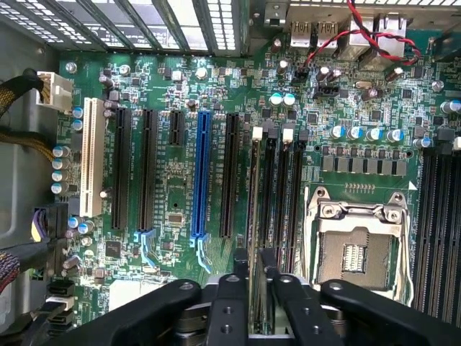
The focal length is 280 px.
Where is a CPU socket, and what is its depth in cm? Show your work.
Location: (356, 252)
Endpoints: (304, 241), (408, 248)
Apparent size = sqrt((408 - 304)^2 + (248 - 241)^2) = 104 px
Real size: about 7.4 cm
Distance = focal length * real size / apparent size = 280 * 7.4 / 104 = 19.9 cm
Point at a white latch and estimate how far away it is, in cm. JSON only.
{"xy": [256, 132], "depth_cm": 19.0}
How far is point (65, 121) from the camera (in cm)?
21.5
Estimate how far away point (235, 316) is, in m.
0.08
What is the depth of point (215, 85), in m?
0.21
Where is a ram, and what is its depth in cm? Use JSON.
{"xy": [253, 231], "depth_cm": 20.7}
